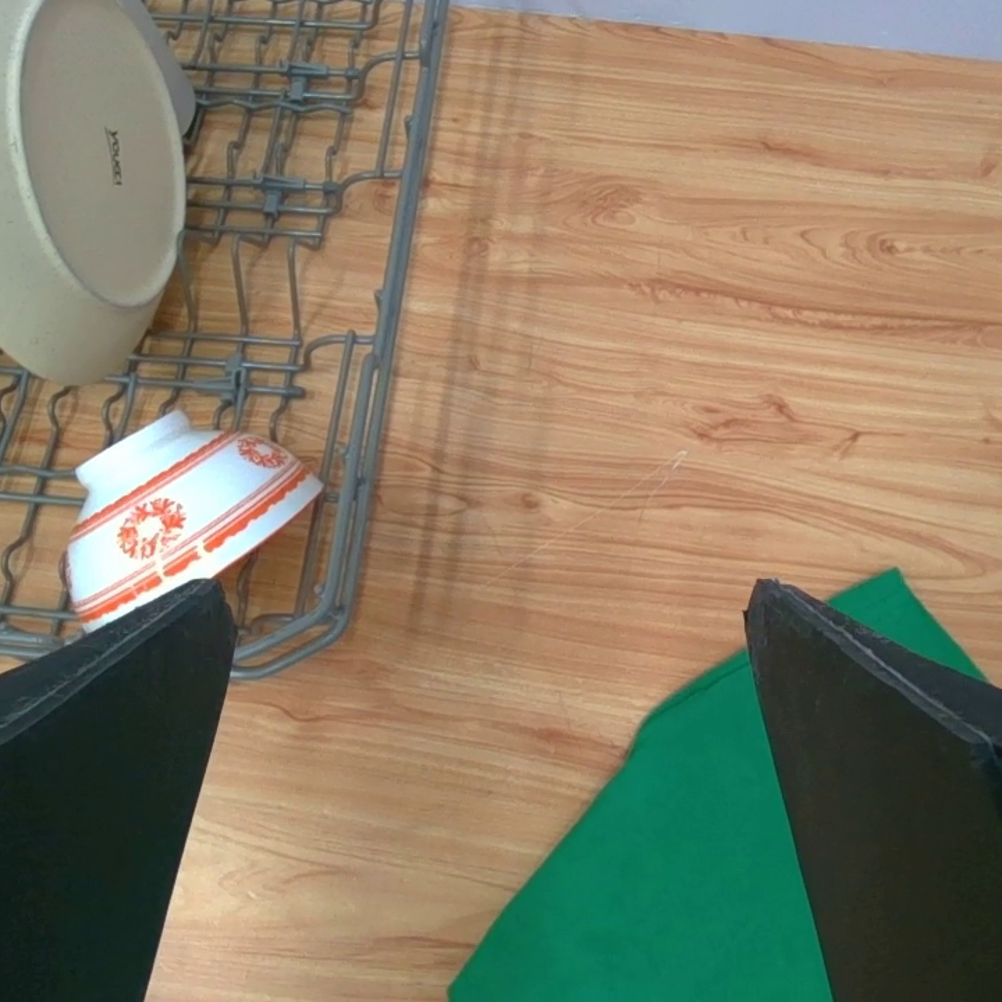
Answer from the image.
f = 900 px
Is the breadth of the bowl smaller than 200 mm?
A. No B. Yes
B
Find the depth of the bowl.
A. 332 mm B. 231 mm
A
